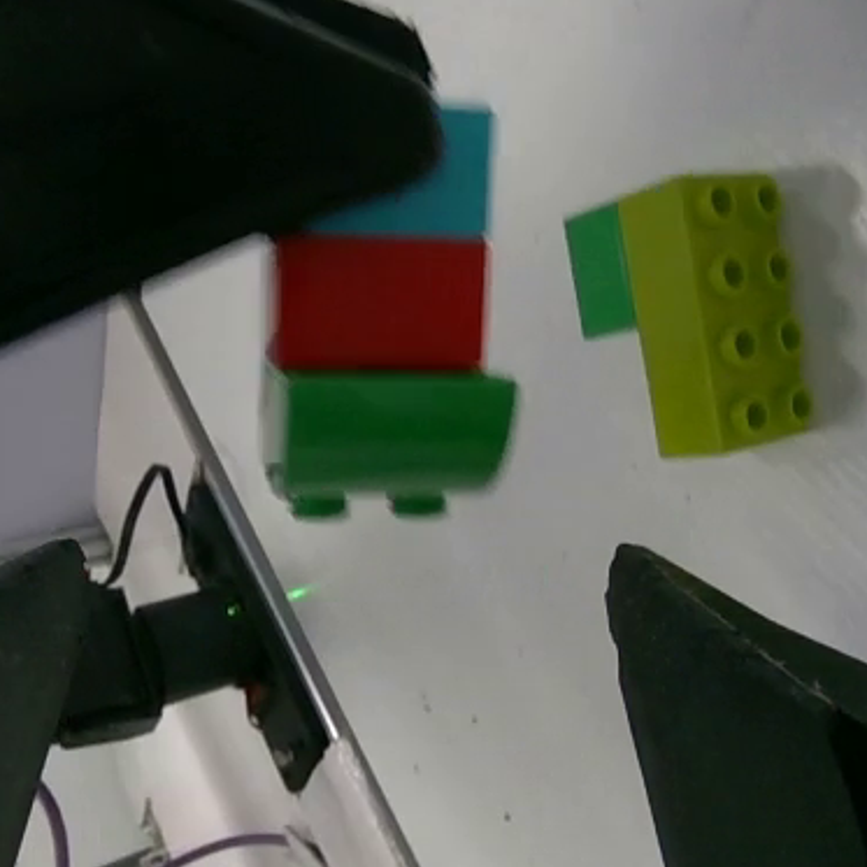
**Question:** When laying out callouts, which side of the yellow-green lego at pixel (707, 256), right or left, is farther from the gripper?
**Answer:** right

**Question:** Quick one, camera's view: which side of the yellow-green lego at pixel (707, 256) is closer to the gripper, left or right?
**Answer:** left

